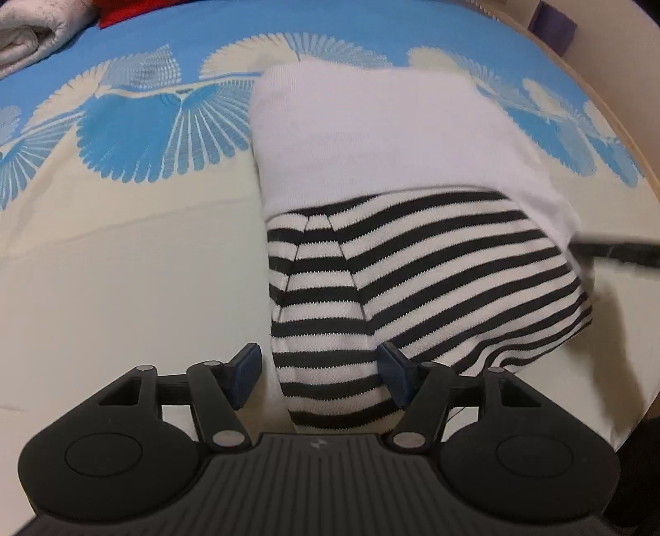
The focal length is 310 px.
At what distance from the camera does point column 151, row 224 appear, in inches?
approximately 8.4 in
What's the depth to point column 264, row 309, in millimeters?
approximately 192 mm
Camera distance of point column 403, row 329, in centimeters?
approximately 14.2 cm
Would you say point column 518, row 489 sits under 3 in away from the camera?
yes
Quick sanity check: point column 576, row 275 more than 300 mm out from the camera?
no
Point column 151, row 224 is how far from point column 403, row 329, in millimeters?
approximately 199 mm
